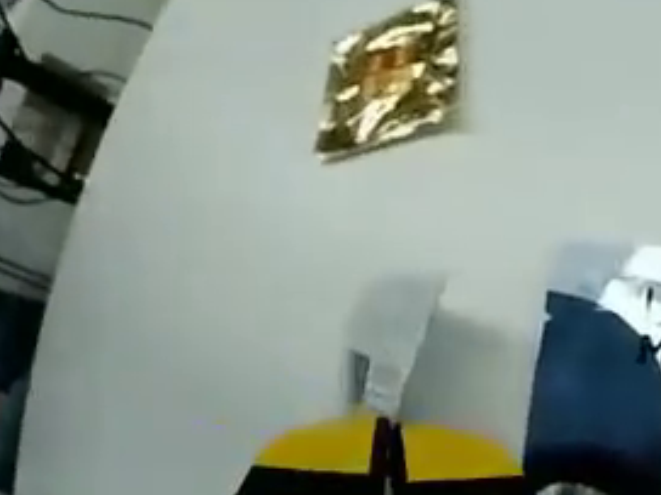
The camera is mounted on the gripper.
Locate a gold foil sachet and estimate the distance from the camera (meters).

(392, 76), 0.19 m

